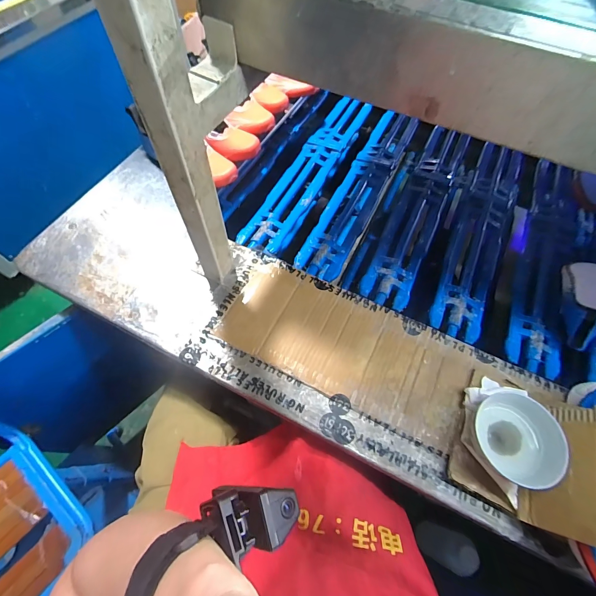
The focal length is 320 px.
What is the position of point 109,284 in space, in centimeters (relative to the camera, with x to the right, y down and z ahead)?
(-33.2, -2.3, 55.3)

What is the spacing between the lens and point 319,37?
29.9 cm

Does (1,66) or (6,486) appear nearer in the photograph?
(6,486)

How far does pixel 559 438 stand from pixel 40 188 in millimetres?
1605

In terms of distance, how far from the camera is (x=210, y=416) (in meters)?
0.582

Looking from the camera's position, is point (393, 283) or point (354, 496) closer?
point (354, 496)

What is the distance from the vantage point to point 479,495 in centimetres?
41.1

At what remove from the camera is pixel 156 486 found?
1.613 feet

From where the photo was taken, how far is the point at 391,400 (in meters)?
0.469

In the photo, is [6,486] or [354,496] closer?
[354,496]

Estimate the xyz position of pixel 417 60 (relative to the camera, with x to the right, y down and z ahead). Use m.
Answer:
(0.104, -0.207, 0.277)

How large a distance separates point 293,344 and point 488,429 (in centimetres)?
29.4

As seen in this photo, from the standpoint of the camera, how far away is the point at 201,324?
0.520 meters

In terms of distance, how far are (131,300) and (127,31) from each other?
15.62 inches

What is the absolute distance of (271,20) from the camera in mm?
307

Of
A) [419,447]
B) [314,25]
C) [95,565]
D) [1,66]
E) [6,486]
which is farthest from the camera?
[1,66]

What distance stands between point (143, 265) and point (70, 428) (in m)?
0.570

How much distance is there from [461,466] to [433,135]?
31.75 inches

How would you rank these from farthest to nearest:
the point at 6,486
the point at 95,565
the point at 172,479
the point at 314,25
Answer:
the point at 6,486
the point at 172,479
the point at 314,25
the point at 95,565

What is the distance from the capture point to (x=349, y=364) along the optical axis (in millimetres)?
496

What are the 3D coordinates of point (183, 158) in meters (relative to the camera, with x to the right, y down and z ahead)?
(-0.123, -0.149, 0.338)

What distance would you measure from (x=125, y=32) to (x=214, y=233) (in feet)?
0.791

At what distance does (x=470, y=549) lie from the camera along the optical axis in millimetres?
773
